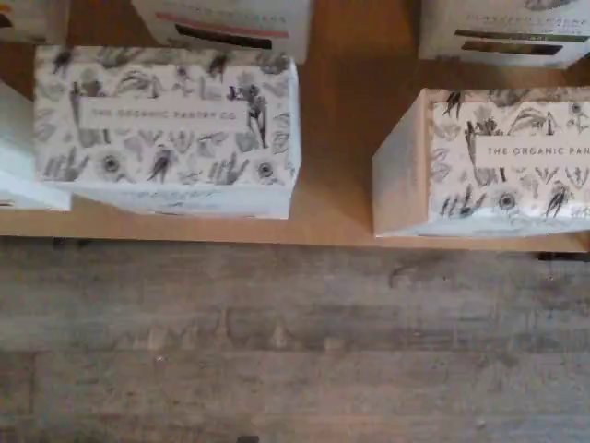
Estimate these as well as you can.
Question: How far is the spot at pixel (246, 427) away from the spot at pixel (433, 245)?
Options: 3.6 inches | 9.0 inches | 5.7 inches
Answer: 9.0 inches

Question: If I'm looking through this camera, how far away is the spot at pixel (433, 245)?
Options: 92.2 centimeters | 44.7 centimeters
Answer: 44.7 centimeters

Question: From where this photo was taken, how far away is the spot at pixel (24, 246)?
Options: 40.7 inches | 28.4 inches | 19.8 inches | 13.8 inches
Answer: 19.8 inches

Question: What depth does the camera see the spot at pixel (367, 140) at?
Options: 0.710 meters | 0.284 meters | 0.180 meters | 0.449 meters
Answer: 0.449 meters

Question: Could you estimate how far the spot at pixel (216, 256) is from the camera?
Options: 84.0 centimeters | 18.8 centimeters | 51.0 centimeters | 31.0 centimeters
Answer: 51.0 centimeters

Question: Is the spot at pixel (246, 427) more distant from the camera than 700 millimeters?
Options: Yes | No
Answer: No

